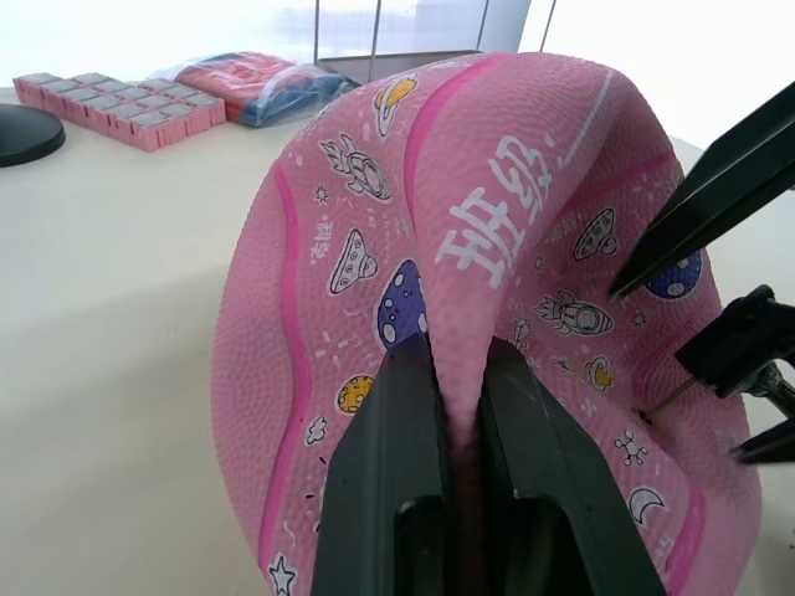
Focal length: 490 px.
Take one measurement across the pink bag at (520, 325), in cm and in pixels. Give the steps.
Actual size: about 13.9 cm
Opposite edges: (219, 325), (703, 325)
Apparent size = 703 - 219 = 484 px
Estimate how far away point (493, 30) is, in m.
0.779
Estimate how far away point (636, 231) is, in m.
0.140
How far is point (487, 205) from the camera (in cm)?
7.4
